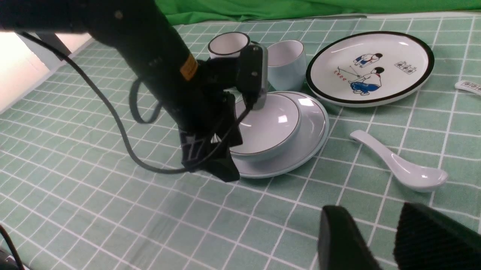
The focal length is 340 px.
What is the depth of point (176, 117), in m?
0.369
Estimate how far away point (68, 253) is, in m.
0.492
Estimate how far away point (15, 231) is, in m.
0.561
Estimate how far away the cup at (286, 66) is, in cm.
56.4
